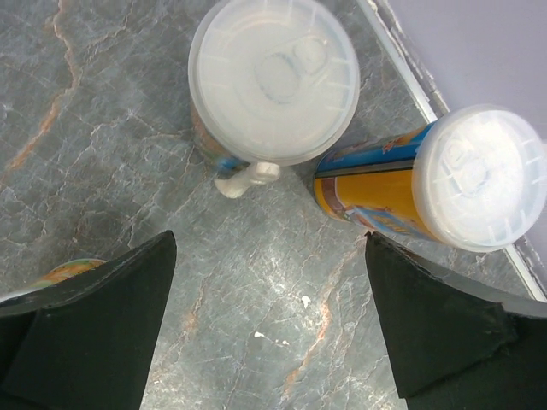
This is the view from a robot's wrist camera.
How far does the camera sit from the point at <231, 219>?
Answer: 263 millimeters.
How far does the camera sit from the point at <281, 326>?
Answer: 277 millimeters.
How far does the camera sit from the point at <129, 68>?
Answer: 242 millimeters.
